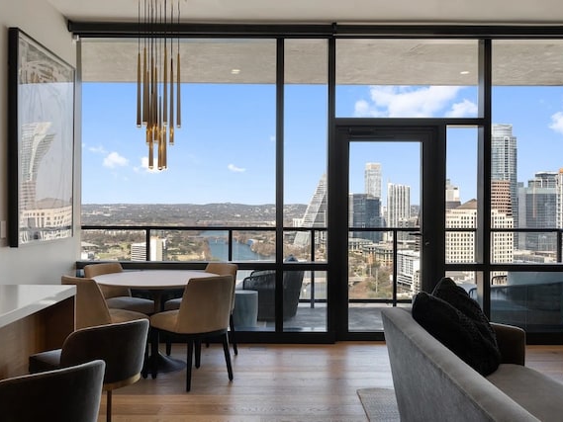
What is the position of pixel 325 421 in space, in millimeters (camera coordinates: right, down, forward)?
(261, 1265, 2832)

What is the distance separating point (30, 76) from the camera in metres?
3.56

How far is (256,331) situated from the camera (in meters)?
4.56

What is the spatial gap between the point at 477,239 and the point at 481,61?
5.75 ft

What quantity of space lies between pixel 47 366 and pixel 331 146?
331cm

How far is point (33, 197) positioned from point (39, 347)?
190 centimetres

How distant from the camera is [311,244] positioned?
15.3 feet

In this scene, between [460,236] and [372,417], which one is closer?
[372,417]

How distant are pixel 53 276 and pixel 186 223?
1302mm

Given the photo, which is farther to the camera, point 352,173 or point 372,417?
point 352,173

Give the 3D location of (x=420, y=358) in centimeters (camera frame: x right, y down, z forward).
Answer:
(55, 58, 187)

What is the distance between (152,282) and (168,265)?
0.96 metres

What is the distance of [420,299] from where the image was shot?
2.29m

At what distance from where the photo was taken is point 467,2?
4030 millimetres

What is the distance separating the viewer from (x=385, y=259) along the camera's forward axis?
4698 millimetres

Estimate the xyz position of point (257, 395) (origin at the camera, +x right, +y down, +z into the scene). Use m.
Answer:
(-0.16, 1.26, 3.22)

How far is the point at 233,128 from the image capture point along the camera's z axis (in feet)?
15.7

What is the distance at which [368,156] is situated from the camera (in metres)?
4.66

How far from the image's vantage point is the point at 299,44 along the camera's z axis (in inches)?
182

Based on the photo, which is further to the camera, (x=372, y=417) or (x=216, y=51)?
(x=216, y=51)

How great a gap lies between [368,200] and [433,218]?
0.65 metres
